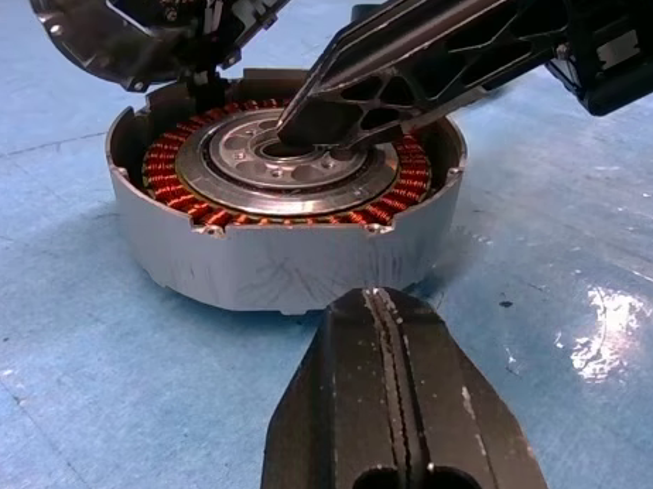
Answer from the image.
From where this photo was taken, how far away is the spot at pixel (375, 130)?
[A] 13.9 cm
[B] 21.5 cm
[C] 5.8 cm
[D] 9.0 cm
[A] 13.9 cm
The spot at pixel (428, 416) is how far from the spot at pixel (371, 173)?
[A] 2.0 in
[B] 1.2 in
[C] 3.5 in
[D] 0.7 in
[C] 3.5 in
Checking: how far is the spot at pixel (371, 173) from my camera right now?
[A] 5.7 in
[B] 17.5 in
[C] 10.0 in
[A] 5.7 in
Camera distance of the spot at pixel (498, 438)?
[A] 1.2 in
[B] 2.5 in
[B] 2.5 in
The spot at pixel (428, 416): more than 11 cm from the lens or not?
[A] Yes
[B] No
[B] No
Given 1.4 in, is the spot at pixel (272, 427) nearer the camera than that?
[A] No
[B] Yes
[A] No
